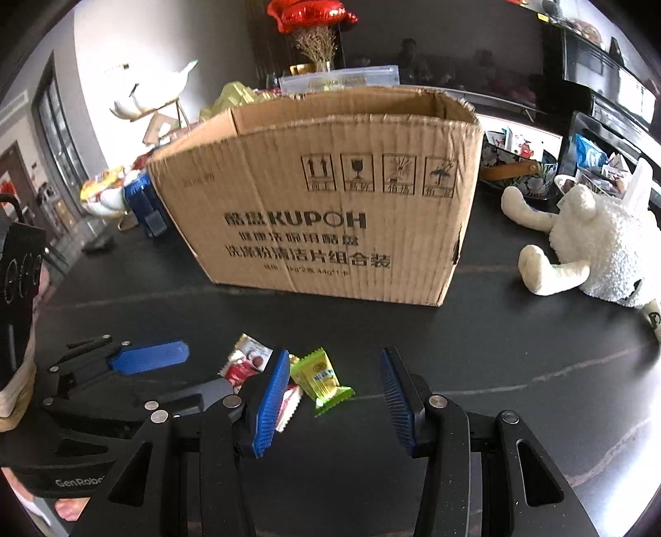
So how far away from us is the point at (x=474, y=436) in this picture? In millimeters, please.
64
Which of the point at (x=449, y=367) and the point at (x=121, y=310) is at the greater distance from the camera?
point at (x=121, y=310)
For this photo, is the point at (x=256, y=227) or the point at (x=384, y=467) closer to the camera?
point at (x=384, y=467)
